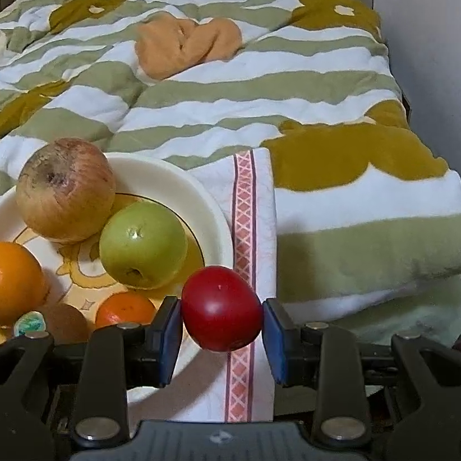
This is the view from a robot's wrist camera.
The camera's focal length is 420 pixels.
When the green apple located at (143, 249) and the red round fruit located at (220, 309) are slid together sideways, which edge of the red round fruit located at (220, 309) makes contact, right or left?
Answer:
Left.
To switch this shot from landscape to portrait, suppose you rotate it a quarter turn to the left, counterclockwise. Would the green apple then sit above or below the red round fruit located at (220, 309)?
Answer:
Below.
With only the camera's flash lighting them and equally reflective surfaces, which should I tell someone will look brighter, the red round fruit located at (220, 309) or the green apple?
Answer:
The red round fruit.
